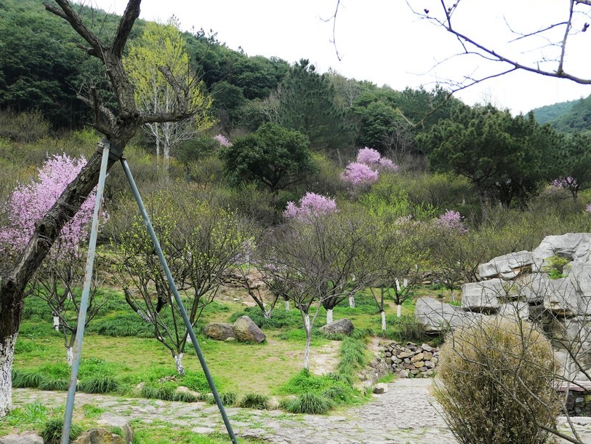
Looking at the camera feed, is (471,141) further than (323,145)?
No

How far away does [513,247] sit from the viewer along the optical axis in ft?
74.1

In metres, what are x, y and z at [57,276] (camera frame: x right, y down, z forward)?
(-6.98, 1.62, 14.41)

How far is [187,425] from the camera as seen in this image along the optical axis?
7780mm

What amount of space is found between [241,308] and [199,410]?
13.0 m

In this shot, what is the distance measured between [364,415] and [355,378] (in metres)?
3.66

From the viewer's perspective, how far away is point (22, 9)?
5100cm

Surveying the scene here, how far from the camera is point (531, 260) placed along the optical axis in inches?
762

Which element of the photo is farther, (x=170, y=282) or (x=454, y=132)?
(x=454, y=132)

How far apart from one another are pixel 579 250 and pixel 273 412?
1548 cm

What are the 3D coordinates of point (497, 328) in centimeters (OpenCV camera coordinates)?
(230, 121, 534)

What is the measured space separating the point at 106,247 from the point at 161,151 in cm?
1802

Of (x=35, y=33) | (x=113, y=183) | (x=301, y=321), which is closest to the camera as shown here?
(x=301, y=321)

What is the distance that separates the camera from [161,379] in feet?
36.5

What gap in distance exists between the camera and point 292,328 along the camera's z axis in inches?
753

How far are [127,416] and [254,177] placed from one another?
2496cm

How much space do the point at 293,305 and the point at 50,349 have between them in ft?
39.4

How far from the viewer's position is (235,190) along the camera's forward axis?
30401 mm

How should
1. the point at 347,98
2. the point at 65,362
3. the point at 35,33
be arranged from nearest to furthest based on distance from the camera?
the point at 65,362 < the point at 35,33 < the point at 347,98

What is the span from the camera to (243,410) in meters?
9.34

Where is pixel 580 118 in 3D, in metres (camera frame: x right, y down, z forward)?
(29.78, -10.83, 49.16)

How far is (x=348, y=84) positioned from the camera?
204 ft

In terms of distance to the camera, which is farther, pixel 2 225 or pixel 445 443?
pixel 2 225
